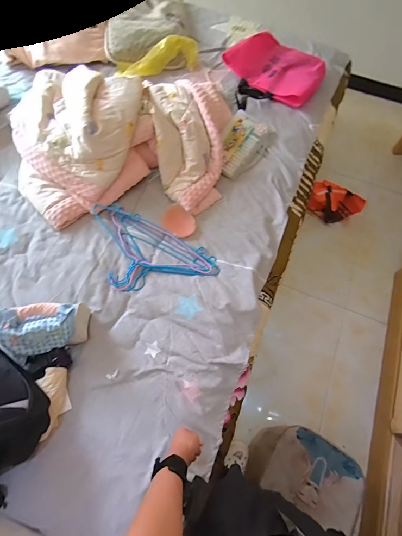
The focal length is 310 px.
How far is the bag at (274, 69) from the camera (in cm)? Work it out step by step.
Edges: (228, 48), (315, 93)
Real size ~ 39.9 cm
Apparent size = sqrt((315 - 228)**2 + (93 - 48)**2) = 98 px
Distance = focal length * real size / apparent size = 310 * 39.9 / 98 = 126.2 cm
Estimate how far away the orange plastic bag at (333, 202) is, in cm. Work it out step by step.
Edges: (312, 188), (362, 211)
Real size ~ 27.5 cm
Apparent size = sqrt((362 - 312)**2 + (211 - 188)**2) = 55 px
Distance = focal length * real size / apparent size = 310 * 27.5 / 55 = 155.0 cm
